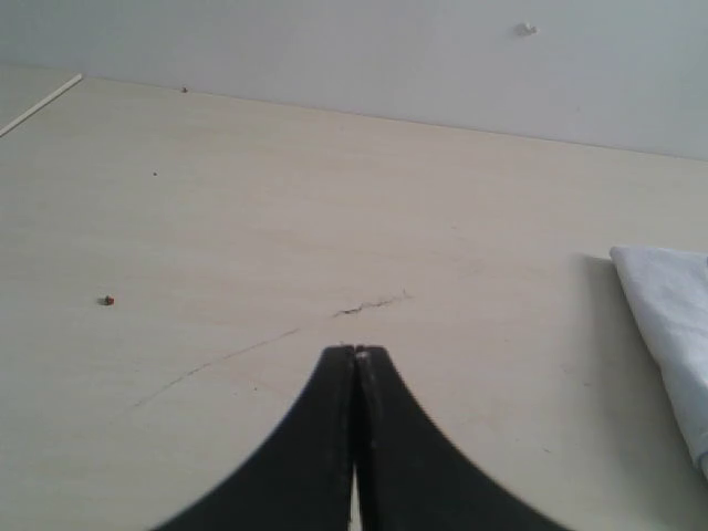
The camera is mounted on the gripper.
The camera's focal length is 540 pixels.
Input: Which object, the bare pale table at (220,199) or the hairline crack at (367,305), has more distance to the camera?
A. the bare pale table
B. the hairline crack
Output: A
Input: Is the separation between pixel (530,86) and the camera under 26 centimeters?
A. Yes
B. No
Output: B
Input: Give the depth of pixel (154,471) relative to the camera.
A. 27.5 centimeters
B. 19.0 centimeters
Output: A
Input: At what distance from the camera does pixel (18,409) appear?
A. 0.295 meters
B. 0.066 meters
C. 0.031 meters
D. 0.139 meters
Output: A
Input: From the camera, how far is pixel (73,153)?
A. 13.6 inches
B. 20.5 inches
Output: B
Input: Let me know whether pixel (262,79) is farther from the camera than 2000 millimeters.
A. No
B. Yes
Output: A
